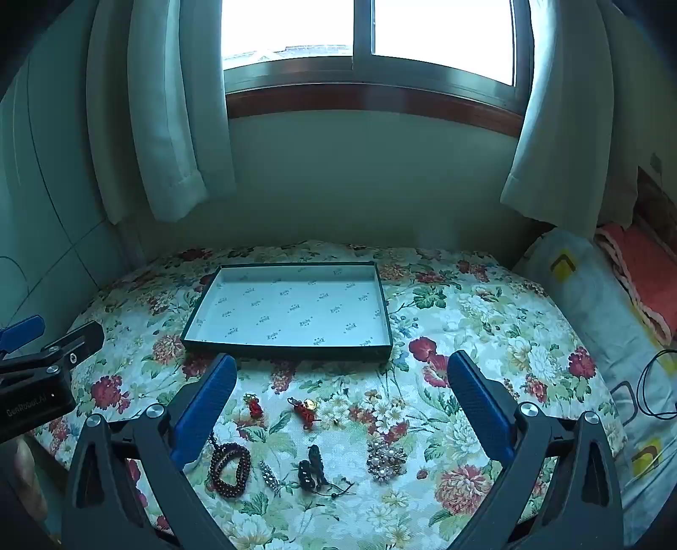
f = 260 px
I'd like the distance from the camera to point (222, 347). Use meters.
0.352 m.

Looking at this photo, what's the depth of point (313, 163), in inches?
23.8 in.

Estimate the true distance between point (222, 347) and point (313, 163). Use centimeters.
48.4 cm.

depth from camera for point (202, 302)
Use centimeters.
42.9 cm.

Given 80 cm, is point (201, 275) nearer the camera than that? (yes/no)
Yes.

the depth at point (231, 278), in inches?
20.5 in.

